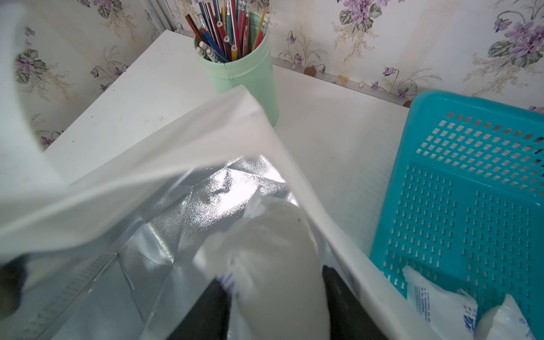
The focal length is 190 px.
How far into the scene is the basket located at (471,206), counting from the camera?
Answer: roughly 11.3 in
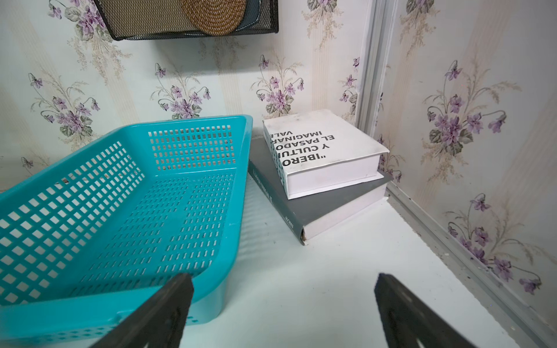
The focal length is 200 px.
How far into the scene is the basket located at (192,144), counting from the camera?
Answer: roughly 16.1 in
